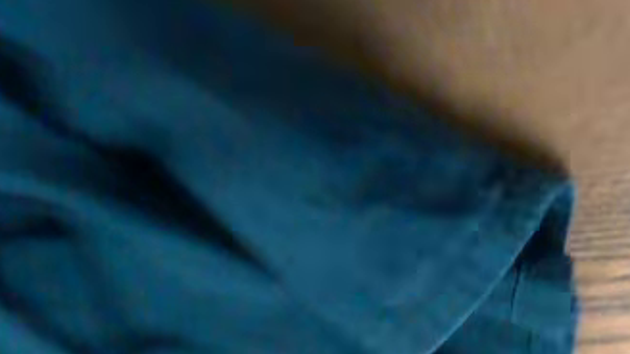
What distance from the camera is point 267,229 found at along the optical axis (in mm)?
191

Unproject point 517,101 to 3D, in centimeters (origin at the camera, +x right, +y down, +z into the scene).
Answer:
(5.7, -2.1, 17.0)

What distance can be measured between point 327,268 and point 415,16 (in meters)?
0.077

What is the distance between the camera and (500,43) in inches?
6.65

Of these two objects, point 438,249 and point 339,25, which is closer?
point 438,249

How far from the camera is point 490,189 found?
15.9cm

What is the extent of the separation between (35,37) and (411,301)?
15.0cm

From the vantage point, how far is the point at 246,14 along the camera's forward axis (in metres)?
0.203

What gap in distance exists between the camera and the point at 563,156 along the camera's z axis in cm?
16.7

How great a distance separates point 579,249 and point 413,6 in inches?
3.31

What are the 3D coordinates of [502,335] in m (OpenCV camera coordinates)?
(0.057, 0.049, 0.183)

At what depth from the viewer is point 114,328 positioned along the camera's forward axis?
9.54 inches

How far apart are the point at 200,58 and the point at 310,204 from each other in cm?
5.6

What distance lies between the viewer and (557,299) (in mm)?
170

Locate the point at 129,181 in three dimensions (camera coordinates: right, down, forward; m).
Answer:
(-0.061, 0.002, 0.222)

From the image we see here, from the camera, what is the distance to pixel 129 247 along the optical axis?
226 millimetres

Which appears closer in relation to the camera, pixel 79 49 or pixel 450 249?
pixel 450 249

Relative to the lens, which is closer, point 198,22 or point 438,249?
point 438,249

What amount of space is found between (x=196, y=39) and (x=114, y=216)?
0.068 m

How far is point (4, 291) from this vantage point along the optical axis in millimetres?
261

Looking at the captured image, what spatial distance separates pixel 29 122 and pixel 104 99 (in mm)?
37
